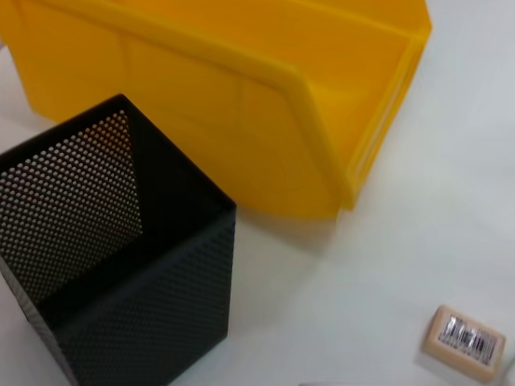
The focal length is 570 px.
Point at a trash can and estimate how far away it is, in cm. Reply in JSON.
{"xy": [197, 60], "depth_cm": 24.8}
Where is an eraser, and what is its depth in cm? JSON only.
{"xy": [463, 341], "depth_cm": 26.4}
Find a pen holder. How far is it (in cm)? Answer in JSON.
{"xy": [104, 246], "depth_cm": 28.4}
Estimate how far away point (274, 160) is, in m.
0.275
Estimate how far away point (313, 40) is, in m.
0.358
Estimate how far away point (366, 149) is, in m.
0.277
